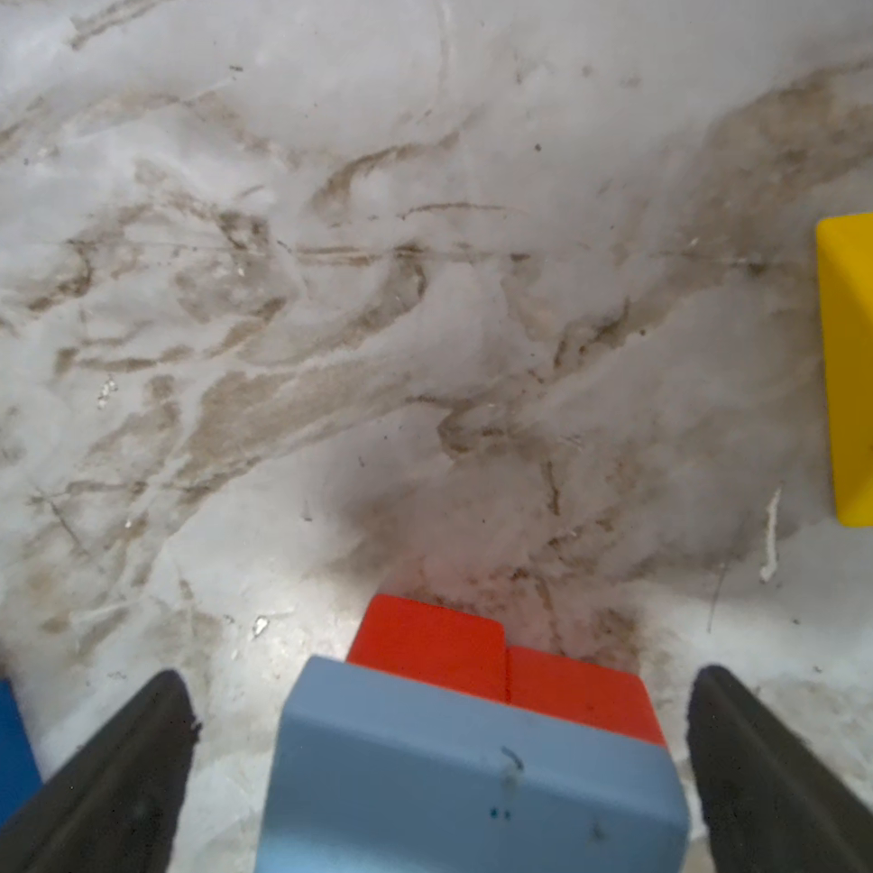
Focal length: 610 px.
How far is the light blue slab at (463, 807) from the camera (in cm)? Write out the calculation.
Actual size ≈ 6.0 cm
Edges: (272, 773), (685, 847)
Apparent size = √((685 - 272)² + (847 - 773)²) = 420 px
Distance = focal length × actual size / apparent size = 610 × 6.0 / 420 = 8.7 cm
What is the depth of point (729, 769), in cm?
8.2
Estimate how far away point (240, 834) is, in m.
0.14
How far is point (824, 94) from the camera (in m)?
0.12
